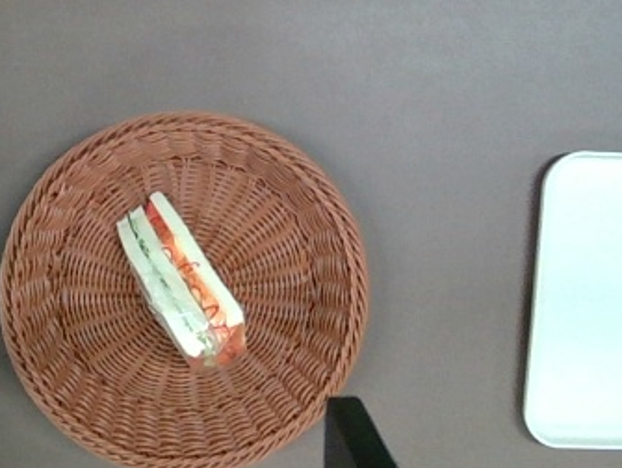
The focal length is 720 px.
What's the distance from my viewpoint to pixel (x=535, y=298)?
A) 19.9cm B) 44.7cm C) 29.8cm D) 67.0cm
D)
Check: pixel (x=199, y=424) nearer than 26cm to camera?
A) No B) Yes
A)
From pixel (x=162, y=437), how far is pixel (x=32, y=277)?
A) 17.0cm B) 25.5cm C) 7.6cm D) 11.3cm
A)
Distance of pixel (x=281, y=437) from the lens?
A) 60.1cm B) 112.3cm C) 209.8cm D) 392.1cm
A)
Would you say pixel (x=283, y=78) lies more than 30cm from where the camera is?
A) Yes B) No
A)
